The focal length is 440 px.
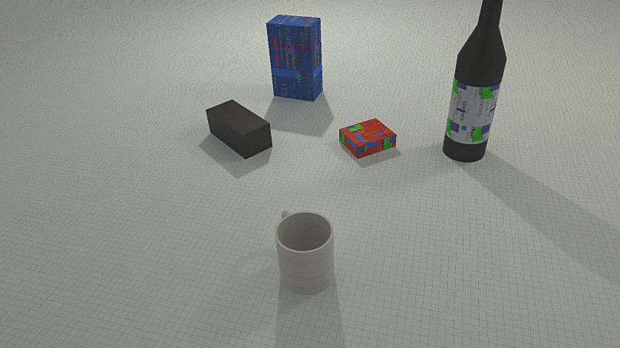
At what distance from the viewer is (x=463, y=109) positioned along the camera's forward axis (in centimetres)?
75.3

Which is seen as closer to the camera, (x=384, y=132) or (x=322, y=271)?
(x=322, y=271)

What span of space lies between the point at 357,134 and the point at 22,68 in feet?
3.404

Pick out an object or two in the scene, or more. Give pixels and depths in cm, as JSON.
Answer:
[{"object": "box", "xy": [295, 57], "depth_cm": 97.1}, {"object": "mug", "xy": [305, 264], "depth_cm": 55.6}]

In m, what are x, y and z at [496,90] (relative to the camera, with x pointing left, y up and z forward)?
(-0.305, 0.136, 0.730)

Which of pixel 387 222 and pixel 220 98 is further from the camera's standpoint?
pixel 220 98

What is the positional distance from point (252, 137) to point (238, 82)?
0.341m

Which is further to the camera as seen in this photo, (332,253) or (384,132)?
(384,132)

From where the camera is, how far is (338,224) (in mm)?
698

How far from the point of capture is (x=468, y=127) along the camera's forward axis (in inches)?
30.20

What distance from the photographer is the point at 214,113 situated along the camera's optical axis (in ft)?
2.917

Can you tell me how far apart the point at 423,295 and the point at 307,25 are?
1.967 feet

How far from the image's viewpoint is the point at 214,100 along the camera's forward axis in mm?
1051

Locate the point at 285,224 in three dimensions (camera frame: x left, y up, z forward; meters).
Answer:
(0.033, -0.069, 0.599)

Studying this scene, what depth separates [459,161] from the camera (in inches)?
32.00

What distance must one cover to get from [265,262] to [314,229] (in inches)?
3.62

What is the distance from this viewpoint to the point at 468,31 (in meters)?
1.326

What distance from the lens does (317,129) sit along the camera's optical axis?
3.033 feet
